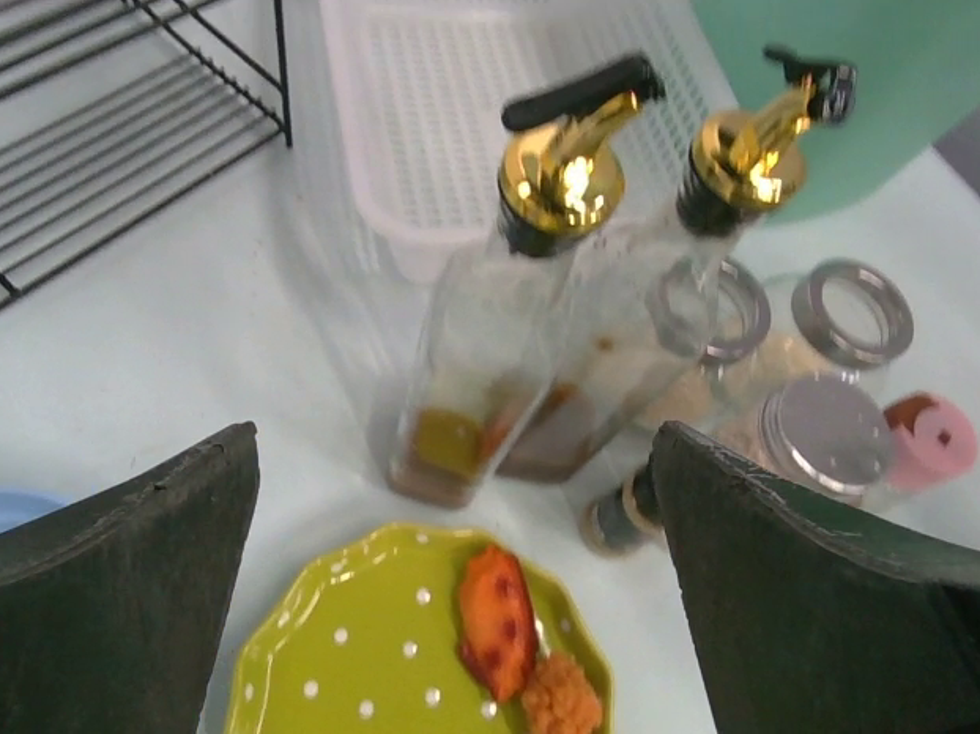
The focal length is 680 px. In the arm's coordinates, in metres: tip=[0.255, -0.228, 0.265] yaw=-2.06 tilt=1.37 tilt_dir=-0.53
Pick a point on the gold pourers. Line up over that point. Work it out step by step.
Gold pourers: pixel (561, 167)
Spot straight below the gripper: (379, 610)
Offset right in the image ≈ 0.028 m
Offset up in the image ≈ 0.076 m
Image right, in the arm's axes = (cos(yaw), sin(yaw)) = (cos(-2.06), sin(-2.06)) = (-0.470, -0.883)
Image up, in the arm's axes = (-sin(yaw), cos(yaw)) = (0.883, -0.470)
Move = offset right × image right + offset up × image up = 0.028 × (-0.470, -0.883) + 0.076 × (0.883, -0.470) = (0.054, -0.060) m
New position = tip + move = (0.255, -0.228) + (0.054, -0.060) = (0.309, -0.288) m
Length of the move = √(0.054² + (-0.060)²) = 0.081 m
Lined up before moving (within 0.02 m)? 0.081 ≥ 0.02, so no
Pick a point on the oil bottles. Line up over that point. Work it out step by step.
Oil bottles: pixel (482, 372)
Spot straight below the gripper: (379, 610)
Offset right in the image ≈ 0.026 m
Offset up in the image ≈ 0.064 m
Image right, in the arm's axes = (cos(yaw), sin(yaw)) = (cos(-2.06), sin(-2.06)) = (-0.470, -0.883)
Image up, in the arm's axes = (-sin(yaw), cos(yaw)) = (0.883, -0.470)
Move = offset right × image right + offset up × image up = 0.026 × (-0.470, -0.883) + 0.064 × (0.883, -0.470) = (0.044, -0.053) m
New position = tip + move = (0.255, -0.228) + (0.044, -0.053) = (0.299, -0.281) m
Length of the move = √(0.044² + (-0.053)²) = 0.069 m
Lined up before moving (within 0.02 m)? 0.069 ≥ 0.02, so no
